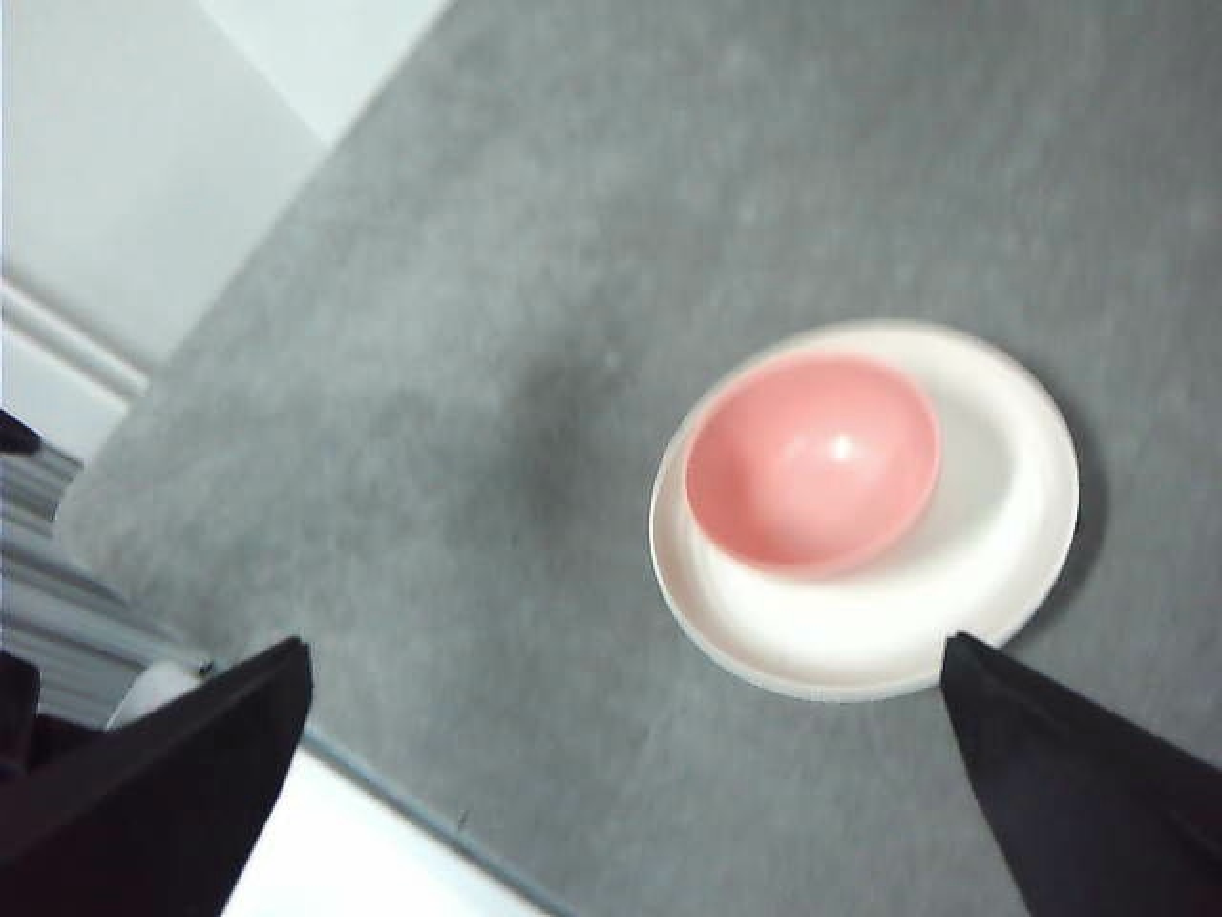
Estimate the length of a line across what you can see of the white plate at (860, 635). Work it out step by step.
Actual size ≈ 20.3 cm
Opposite edges: (679, 619), (1049, 397)
Size in pixels = √((1049 - 679)² + (619 - 397)²) = 431 px
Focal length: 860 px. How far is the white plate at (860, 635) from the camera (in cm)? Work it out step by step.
Distance from the camera = focal length × actual size / size in pixels = 860 × 20.3 / 431 = 40.5 cm
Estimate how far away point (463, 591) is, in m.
0.522
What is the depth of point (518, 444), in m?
0.562
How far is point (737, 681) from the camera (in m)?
0.420
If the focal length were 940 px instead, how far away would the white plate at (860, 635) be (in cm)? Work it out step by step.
Distance from the camera = focal length × actual size / size in pixels = 940 × 20.3 / 431 = 44.3 cm
